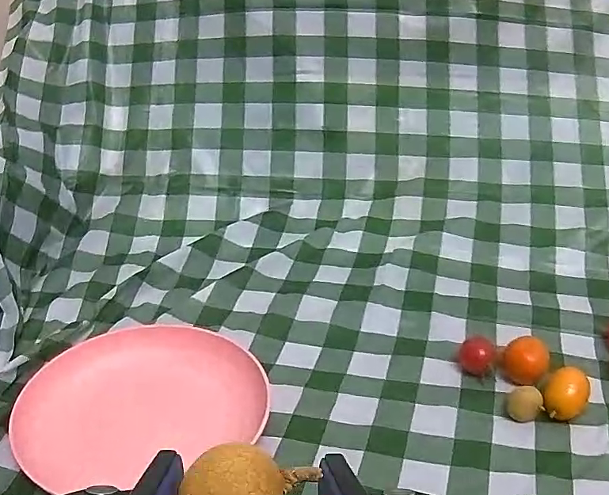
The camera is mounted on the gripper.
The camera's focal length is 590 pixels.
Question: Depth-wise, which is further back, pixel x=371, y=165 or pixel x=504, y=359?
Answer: Pixel x=371, y=165

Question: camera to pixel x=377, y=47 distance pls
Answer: 27.3 inches

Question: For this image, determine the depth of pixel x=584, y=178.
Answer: 24.7 inches

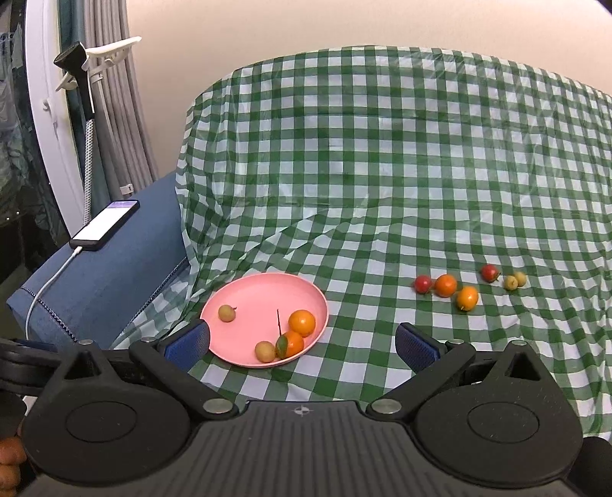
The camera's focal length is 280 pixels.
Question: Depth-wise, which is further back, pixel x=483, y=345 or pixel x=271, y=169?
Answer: Pixel x=271, y=169

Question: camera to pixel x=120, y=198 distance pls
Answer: 32.9 inches

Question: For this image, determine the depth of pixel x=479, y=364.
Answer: 2.9 inches

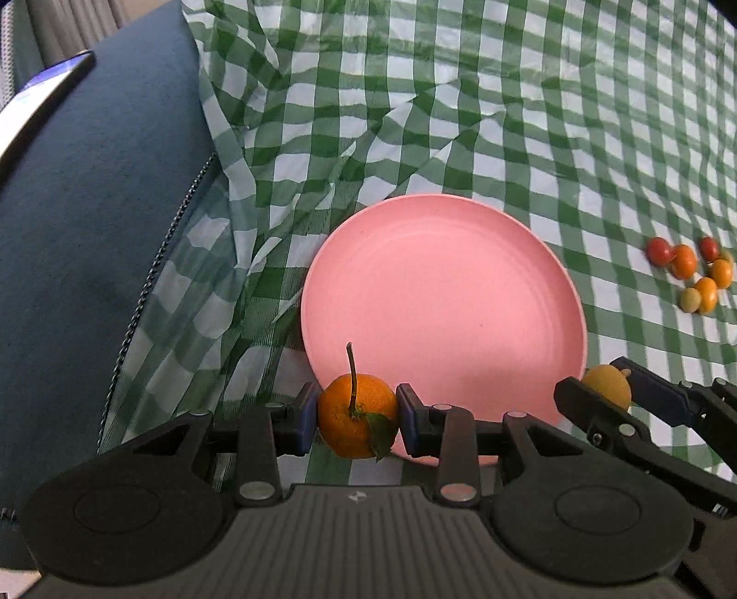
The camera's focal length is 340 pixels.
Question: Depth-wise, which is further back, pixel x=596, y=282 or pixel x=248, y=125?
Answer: Pixel x=248, y=125

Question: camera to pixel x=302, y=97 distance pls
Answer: 13.0 inches

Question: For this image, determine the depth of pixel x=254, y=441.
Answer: 3.1 inches

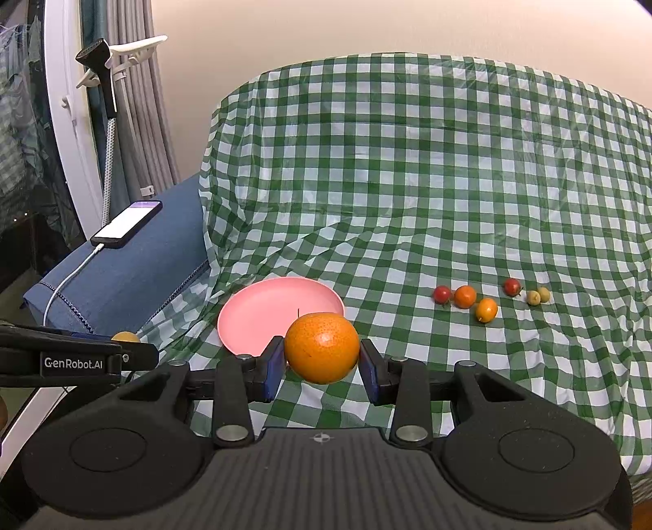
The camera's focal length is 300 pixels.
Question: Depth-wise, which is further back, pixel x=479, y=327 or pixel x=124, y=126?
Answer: Pixel x=124, y=126

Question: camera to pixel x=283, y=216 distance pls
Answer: 29.1 inches

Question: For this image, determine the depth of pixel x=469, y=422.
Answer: 2.2 inches

